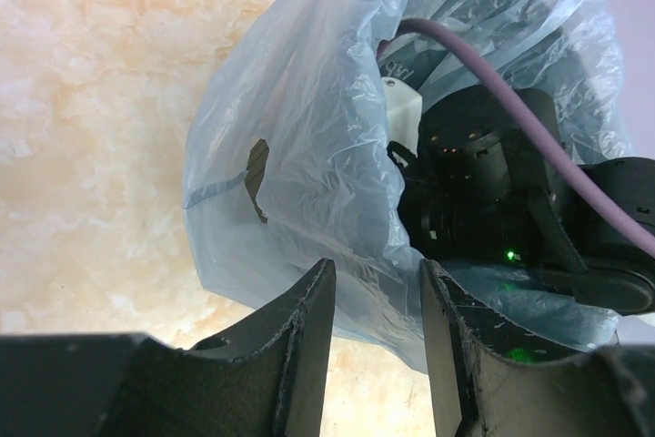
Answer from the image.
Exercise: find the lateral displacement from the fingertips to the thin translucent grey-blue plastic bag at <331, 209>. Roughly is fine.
Left: 2 cm.
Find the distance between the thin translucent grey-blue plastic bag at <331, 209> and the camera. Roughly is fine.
15 cm.
